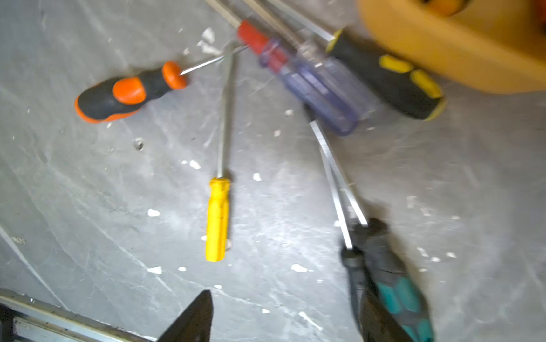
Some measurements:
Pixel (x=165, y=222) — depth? Somewhere near 20.1 centimetres.
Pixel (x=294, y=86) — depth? Somewhere near 15.6 centimetres.
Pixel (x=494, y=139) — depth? Somewhere near 16.0 centimetres.
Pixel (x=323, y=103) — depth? Somewhere near 15.3 centimetres.
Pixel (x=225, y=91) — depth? Somewhere near 17.6 centimetres.
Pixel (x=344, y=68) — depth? Somewhere near 15.3 centimetres.
